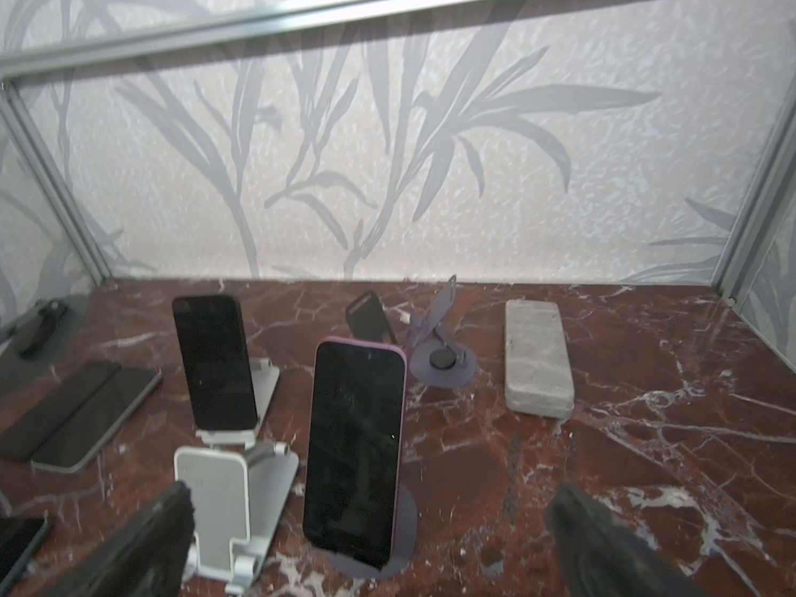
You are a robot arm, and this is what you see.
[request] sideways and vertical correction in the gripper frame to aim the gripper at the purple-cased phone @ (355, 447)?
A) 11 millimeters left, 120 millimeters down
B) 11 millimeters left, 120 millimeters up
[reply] A
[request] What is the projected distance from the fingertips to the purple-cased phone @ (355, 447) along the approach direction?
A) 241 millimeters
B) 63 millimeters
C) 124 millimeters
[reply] C
